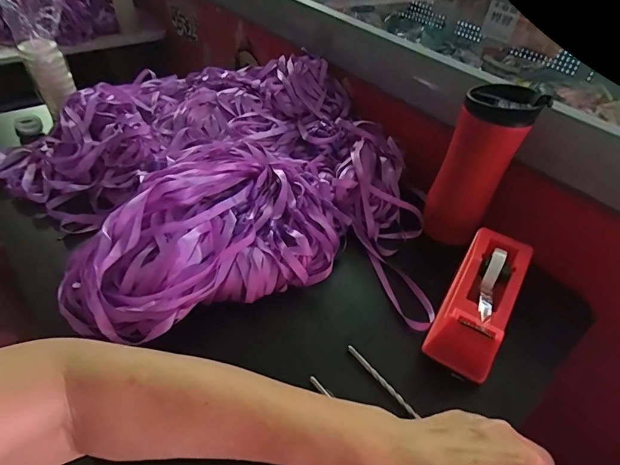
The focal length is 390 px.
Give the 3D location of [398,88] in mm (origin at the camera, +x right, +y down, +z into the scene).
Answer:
(236, -386, 1033)

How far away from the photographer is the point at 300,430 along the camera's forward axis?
0.791 ft

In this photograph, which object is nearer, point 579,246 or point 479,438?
point 479,438

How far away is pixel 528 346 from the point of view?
480mm

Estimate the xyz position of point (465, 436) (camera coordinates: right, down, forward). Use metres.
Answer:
(0.101, 0.132, 0.251)

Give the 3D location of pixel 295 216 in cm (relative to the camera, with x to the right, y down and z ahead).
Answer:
(-1.6, -1.9, 44.1)

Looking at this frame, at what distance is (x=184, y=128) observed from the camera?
0.550m

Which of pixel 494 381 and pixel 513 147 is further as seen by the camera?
pixel 494 381

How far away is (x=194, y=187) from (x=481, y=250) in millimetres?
308

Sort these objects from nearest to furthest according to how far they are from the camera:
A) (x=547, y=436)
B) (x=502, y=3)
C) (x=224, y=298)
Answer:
(x=224, y=298), (x=547, y=436), (x=502, y=3)

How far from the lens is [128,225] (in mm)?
377

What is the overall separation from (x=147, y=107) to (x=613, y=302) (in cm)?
69.5

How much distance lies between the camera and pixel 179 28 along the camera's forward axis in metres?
1.154

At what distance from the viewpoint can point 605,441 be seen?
0.421 m

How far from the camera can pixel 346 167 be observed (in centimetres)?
51.6

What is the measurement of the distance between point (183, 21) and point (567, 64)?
2.142 meters

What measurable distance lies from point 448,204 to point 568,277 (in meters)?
0.179

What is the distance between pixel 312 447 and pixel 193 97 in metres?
0.517

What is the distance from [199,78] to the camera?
26.27 inches

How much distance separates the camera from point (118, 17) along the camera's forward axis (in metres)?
1.196

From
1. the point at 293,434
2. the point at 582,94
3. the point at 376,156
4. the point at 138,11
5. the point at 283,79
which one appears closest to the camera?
the point at 293,434

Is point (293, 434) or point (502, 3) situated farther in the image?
point (502, 3)

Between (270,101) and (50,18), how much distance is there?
0.346 meters
